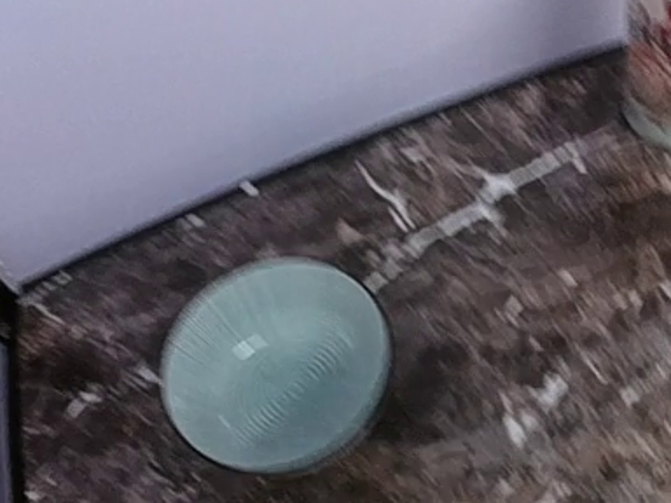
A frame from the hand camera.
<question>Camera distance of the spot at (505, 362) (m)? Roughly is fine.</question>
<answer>0.31 meters</answer>
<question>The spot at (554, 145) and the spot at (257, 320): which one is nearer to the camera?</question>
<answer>the spot at (257, 320)</answer>
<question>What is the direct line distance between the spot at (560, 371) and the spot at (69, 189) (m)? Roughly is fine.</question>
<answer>0.36 meters</answer>
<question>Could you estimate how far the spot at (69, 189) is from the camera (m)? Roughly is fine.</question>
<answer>0.42 meters</answer>
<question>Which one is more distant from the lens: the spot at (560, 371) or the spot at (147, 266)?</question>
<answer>the spot at (147, 266)</answer>
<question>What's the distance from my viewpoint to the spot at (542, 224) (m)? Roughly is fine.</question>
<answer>0.36 meters</answer>
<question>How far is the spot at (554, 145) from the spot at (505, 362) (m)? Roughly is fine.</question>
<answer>0.17 meters</answer>
